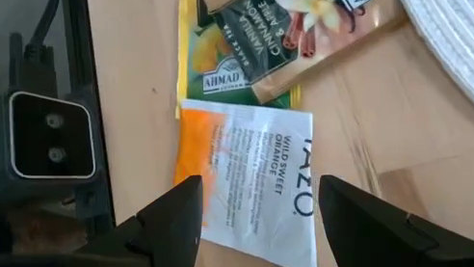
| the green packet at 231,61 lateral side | Left |
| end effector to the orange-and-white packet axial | 30 mm |
